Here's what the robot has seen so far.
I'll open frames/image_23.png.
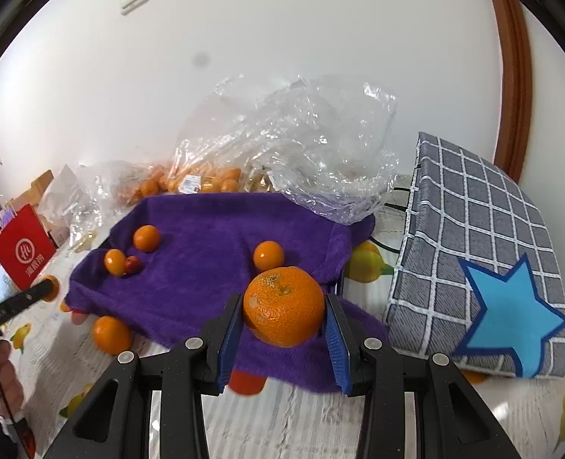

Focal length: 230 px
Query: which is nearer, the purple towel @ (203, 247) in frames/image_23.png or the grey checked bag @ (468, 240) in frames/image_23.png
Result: grey checked bag
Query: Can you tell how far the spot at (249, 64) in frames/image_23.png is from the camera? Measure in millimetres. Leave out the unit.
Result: 365
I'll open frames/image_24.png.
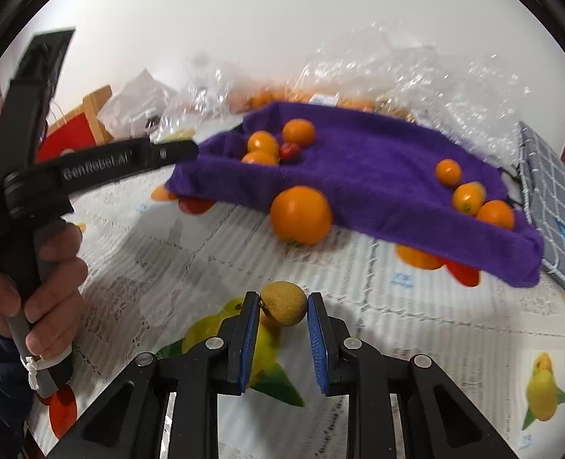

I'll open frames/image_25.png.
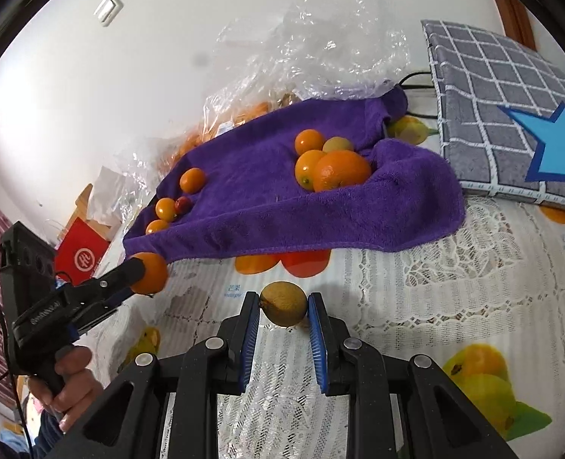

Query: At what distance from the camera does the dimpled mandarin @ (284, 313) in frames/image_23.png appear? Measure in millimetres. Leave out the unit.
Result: 97
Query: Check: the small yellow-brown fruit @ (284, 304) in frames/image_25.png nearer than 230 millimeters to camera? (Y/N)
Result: Y
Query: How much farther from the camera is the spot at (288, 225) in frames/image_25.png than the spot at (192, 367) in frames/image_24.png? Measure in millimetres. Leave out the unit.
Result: 92
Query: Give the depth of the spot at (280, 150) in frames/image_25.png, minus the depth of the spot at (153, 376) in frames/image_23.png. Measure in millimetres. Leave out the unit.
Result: 209
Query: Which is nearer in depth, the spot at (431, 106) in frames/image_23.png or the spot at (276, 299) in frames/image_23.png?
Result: spot at (276, 299) in frames/image_23.png
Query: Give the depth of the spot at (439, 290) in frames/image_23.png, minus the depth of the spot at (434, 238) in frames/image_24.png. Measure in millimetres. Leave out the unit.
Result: 24
